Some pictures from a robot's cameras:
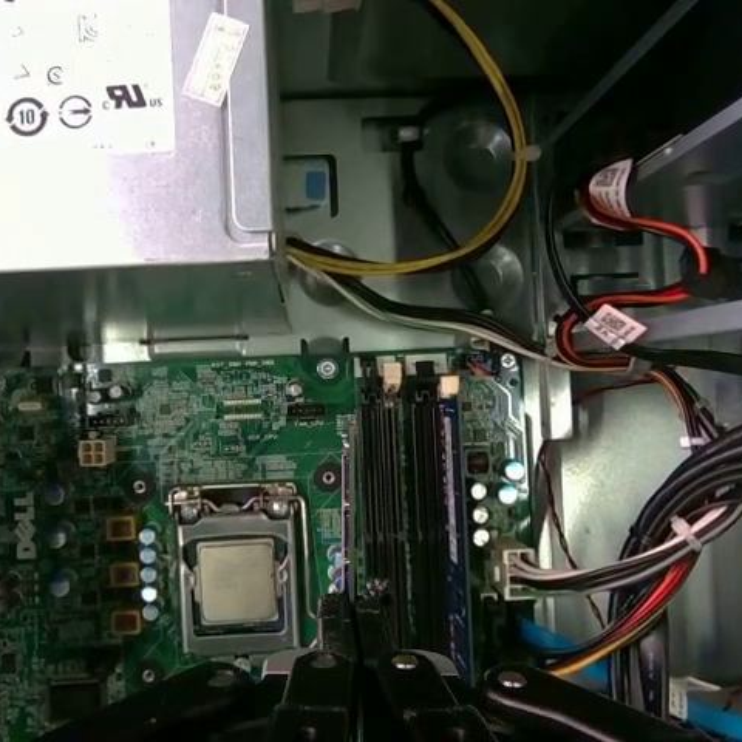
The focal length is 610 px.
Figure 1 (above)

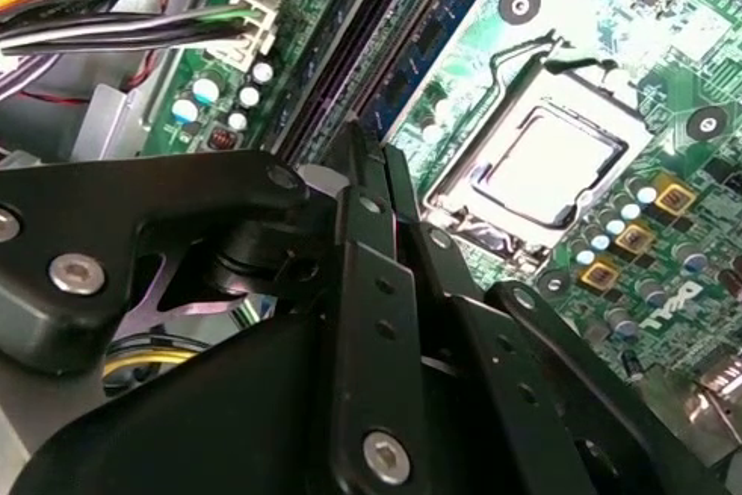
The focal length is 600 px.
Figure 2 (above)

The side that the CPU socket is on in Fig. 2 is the right.
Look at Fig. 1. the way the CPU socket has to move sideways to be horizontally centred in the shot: right.
